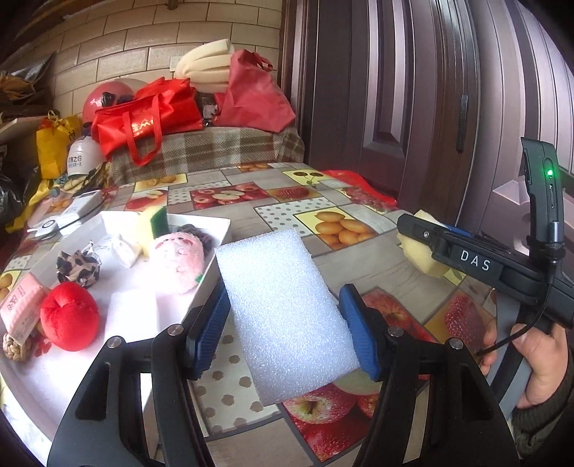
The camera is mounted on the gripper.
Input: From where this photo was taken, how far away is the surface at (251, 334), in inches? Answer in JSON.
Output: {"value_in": 3.7}
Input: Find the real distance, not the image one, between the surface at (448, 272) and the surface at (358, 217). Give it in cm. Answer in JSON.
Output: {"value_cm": 19.6}
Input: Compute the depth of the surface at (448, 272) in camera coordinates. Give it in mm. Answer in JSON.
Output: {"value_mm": 255}
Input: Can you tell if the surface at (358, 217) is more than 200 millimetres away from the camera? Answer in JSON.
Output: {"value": true}
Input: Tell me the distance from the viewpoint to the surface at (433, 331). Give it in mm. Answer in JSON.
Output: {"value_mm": 174}
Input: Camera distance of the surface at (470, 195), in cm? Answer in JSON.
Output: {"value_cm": 38.9}
